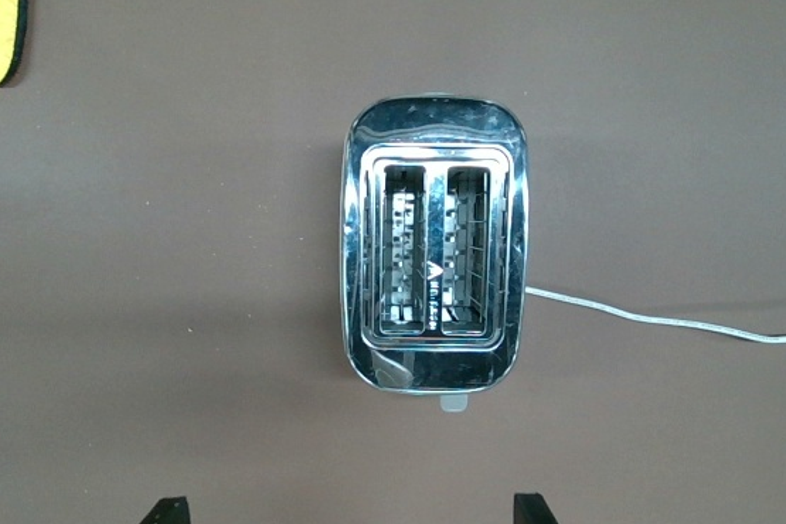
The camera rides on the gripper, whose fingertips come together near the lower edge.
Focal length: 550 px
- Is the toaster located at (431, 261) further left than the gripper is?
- nope
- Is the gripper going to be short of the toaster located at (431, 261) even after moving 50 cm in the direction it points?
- nope
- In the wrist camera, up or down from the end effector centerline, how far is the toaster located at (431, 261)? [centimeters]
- 6.2 cm up
